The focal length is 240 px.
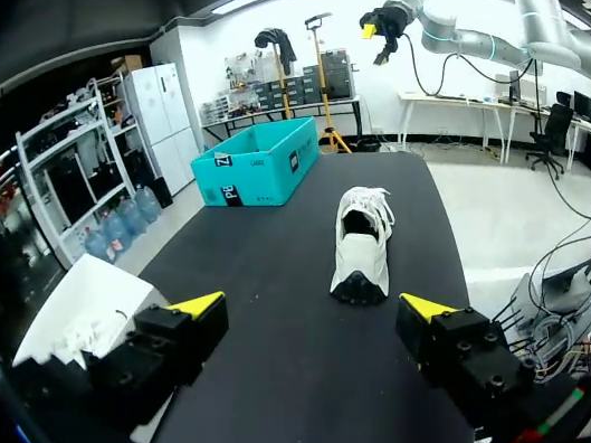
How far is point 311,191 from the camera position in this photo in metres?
0.669

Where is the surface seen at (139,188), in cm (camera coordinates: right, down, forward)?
(-192.6, -38.6, 240.8)

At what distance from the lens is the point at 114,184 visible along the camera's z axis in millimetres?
2191

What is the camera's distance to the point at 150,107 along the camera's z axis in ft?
7.731

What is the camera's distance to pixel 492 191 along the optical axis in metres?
1.657

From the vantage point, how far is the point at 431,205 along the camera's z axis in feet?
1.638

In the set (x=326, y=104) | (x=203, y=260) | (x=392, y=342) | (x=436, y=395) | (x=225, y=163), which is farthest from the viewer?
(x=326, y=104)

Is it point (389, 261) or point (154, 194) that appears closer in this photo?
point (389, 261)

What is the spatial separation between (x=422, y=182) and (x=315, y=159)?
41.2 centimetres

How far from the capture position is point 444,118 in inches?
100.63

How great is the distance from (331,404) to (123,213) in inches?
107.40

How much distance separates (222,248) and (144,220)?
242.0 centimetres

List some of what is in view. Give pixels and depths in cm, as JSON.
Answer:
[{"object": "white wall", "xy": [470, 76], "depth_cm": 197.8}]

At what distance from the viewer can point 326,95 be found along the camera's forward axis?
246.4 cm

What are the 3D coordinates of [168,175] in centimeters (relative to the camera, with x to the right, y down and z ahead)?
(-171.3, -60.5, 278.5)

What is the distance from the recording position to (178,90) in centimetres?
272.0

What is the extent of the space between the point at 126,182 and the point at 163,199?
1.833 feet

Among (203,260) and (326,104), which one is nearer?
(203,260)
